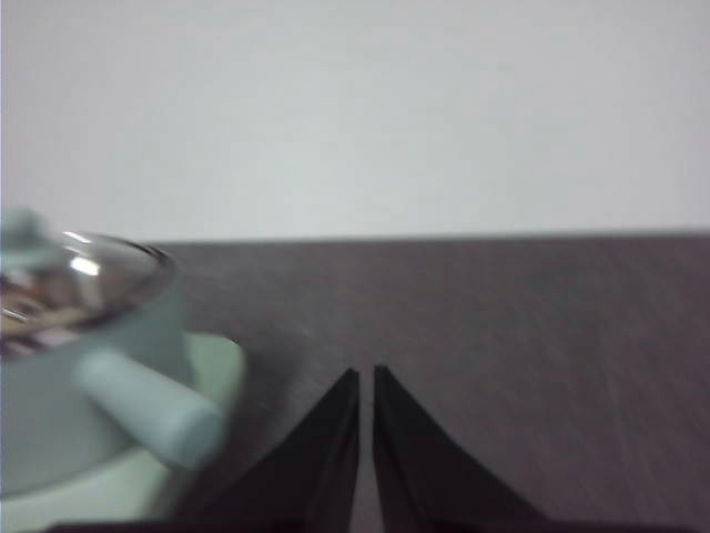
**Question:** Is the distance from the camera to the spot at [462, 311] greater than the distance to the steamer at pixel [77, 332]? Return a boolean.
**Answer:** True

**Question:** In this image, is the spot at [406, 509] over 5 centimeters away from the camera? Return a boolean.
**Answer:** True

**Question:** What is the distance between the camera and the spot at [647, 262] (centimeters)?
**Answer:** 60.5 centimeters.

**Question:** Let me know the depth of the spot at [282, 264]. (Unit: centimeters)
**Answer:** 67.4 centimeters.

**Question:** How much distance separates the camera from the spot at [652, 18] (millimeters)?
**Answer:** 603 millimeters.

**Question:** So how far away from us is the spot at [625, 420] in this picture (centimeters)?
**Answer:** 36.0 centimeters.

